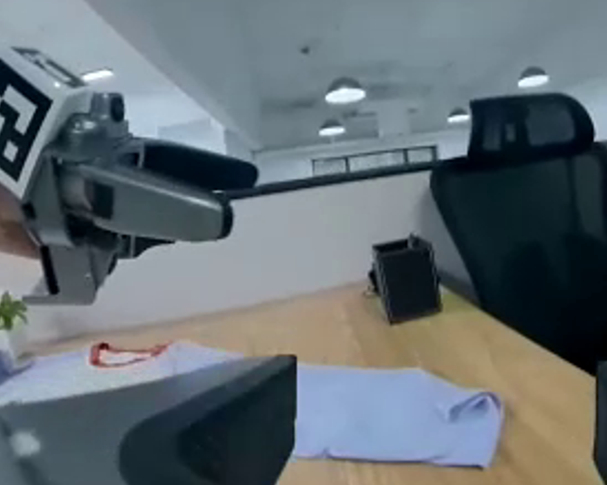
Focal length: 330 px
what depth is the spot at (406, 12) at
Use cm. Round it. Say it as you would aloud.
three hundred ninety-seven centimetres

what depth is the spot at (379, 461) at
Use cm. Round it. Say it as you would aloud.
twenty-five centimetres

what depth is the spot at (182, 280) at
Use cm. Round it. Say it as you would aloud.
seventy-nine centimetres

